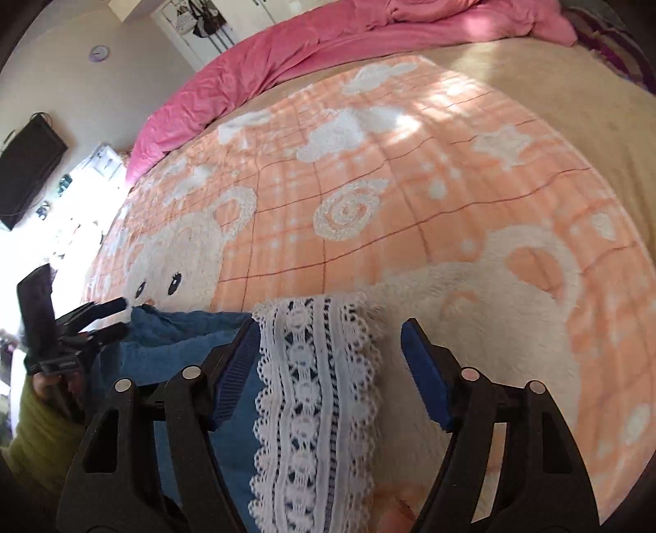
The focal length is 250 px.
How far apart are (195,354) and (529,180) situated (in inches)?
11.36

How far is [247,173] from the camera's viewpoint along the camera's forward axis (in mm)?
322

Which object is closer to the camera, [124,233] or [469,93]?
[469,93]

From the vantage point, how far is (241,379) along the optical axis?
8.6 cm

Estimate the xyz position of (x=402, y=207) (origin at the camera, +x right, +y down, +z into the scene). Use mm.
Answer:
(56, -41, 182)

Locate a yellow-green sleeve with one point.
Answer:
(37, 435)

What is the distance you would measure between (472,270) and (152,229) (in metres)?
0.52

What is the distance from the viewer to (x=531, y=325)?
0.10 metres

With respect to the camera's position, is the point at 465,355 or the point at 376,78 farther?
the point at 376,78

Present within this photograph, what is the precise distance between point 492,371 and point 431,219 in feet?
0.35

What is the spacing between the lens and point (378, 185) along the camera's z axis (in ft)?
0.67

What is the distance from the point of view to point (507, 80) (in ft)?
0.72

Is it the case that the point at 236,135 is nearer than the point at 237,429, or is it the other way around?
the point at 237,429

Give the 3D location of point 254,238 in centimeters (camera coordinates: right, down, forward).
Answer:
(-7.2, -2.3, 24.1)

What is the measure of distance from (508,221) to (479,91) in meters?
0.22

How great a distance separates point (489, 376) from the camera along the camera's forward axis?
99 millimetres

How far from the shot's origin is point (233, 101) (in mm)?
643

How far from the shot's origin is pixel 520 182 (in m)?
0.14
